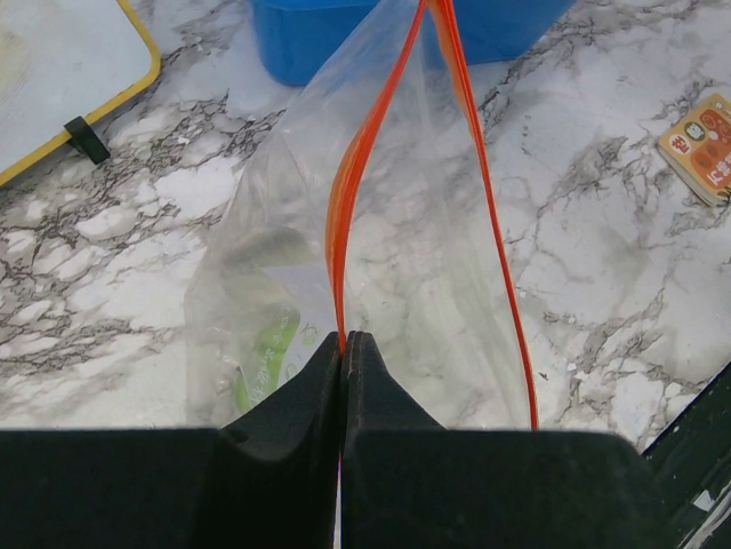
Prompt: Has the point at column 267, row 271 got more than 20 centimetres of space between it and the camera? Write 1 for yes and 0 for no.
Response: 1

Prompt: Has the point at column 110, row 436 got more than 8 centimetres of space between it and the camera? Write 1 for yes and 0 for no.
Response: 0

Prompt: Has the point at column 725, row 181 got more than 90 centimetres of space between it and the camera? Write 1 for yes and 0 for no.
Response: 0

Prompt: Has the point at column 152, row 149 got more than 20 centimetres of space between it and the camera? Write 1 for yes and 0 for no.
Response: 1

Prompt: Has the point at column 690, row 105 got more than 100 centimetres of space between it and the camera? Write 1 for yes and 0 for no.
Response: 0

